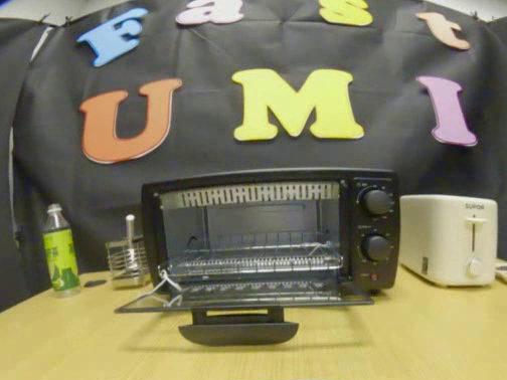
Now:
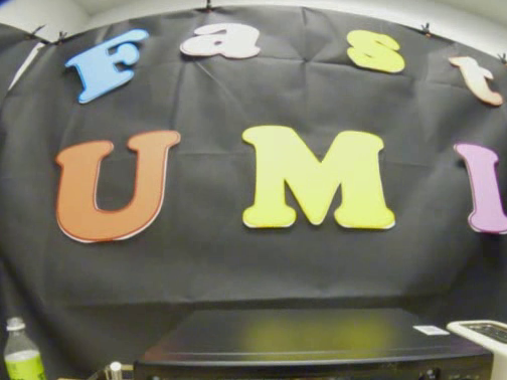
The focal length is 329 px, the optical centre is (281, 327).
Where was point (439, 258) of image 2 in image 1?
[405, 160]
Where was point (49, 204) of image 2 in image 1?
[76, 140]
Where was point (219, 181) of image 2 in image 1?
[215, 110]
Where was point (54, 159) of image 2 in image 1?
[78, 108]
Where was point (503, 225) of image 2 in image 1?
[468, 139]
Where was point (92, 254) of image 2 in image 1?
[112, 171]
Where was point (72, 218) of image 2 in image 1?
[96, 147]
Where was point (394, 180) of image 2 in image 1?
[363, 103]
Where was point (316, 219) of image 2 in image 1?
[294, 132]
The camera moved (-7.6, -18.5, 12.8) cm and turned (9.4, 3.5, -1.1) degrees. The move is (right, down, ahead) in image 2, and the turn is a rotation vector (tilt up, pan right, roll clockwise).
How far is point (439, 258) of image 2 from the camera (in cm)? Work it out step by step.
In image 1: (405, 160)
Lens distortion: too large to triangulate
Depth ≈ 69.2 cm
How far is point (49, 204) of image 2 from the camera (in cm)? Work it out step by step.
In image 1: (76, 140)
Lens distortion: too large to triangulate
Depth ≈ 56.9 cm
